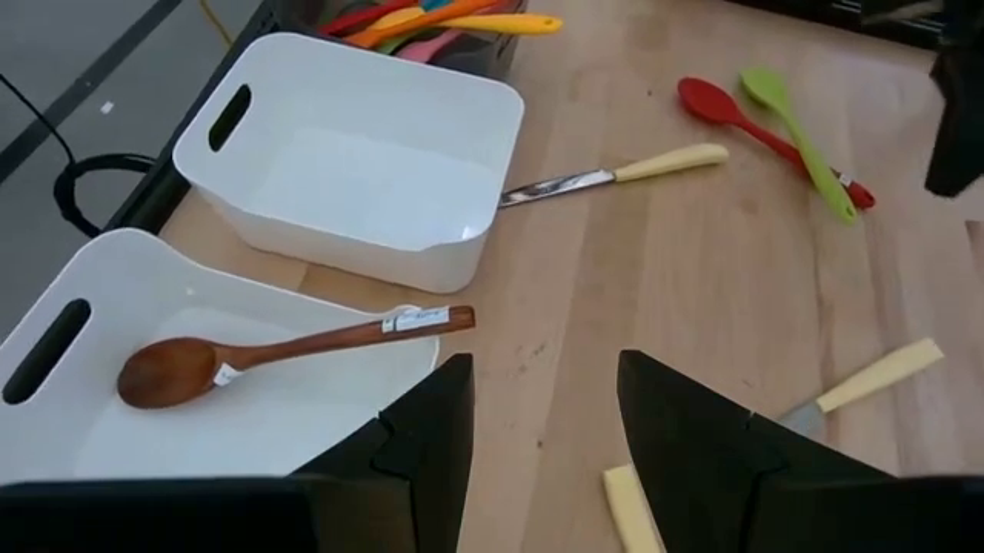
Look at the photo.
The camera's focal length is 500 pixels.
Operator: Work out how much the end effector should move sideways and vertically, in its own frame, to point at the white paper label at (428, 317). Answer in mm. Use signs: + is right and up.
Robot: (-44, -45)
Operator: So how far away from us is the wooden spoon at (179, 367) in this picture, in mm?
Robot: 287
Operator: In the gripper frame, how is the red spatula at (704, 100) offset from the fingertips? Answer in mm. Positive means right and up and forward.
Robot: (182, 57, 394)
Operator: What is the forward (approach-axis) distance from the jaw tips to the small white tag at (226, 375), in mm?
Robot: 145
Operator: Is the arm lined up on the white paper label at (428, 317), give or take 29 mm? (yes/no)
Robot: no
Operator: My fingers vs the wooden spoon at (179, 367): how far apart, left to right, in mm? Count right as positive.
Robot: -195
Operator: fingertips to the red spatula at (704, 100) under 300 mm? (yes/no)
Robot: no
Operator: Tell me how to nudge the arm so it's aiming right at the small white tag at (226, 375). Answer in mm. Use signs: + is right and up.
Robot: (-161, -88)
